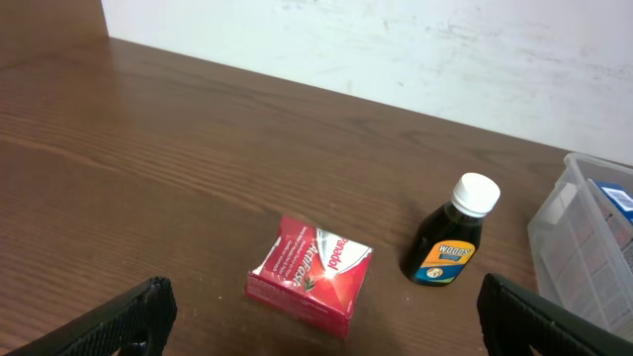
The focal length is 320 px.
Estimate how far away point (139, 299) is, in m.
0.079
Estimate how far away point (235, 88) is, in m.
0.556
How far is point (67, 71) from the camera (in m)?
0.513
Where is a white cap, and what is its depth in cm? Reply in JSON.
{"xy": [476, 195], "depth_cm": 23.3}
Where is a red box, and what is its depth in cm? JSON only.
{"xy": [312, 272], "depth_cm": 24.7}
